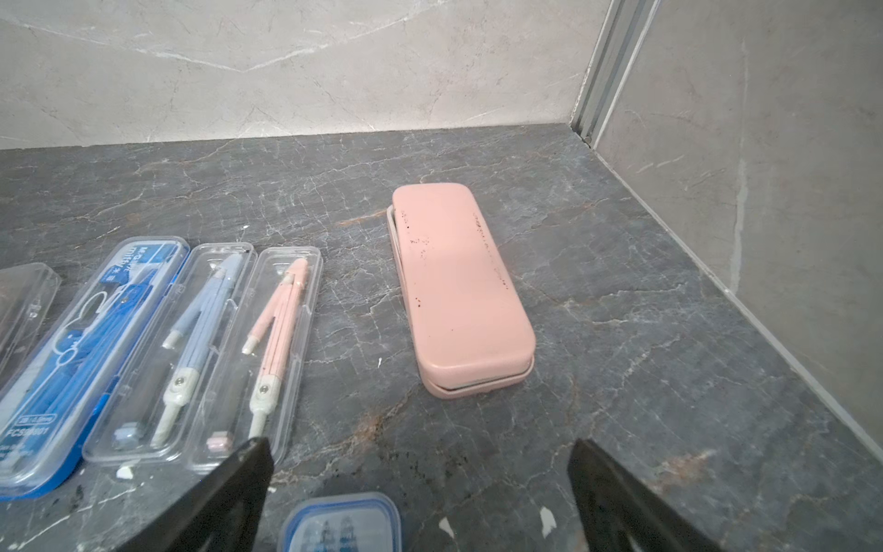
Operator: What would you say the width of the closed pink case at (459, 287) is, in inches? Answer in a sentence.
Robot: The closed pink case at (459, 287) measures 2.8 inches across.
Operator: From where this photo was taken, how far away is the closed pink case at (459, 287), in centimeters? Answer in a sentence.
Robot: The distance between the lens and the closed pink case at (459, 287) is 20.0 centimeters.
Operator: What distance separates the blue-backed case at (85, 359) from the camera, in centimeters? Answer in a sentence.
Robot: The range from the camera to the blue-backed case at (85, 359) is 18.1 centimeters.
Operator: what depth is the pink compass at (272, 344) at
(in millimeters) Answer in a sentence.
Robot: From where the picture was taken, the pink compass at (272, 344) is about 193 millimeters away.
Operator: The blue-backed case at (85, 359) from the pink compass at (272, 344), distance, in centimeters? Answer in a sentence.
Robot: Taking depth into account, the blue-backed case at (85, 359) and the pink compass at (272, 344) are 10.4 centimeters apart.
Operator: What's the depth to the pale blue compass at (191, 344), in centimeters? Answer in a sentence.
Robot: The pale blue compass at (191, 344) has a depth from the camera of 19.1 centimeters.
